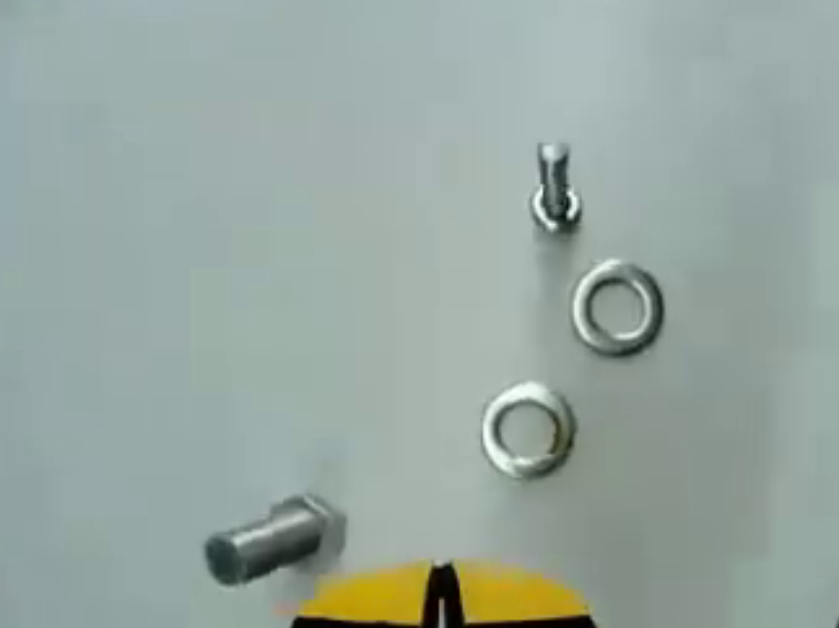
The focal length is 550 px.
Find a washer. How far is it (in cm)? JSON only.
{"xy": [614, 271], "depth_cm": 20.9}
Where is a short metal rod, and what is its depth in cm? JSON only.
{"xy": [302, 528], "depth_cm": 19.9}
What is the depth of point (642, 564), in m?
0.19
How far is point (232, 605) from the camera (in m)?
0.22
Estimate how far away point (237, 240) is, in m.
0.25
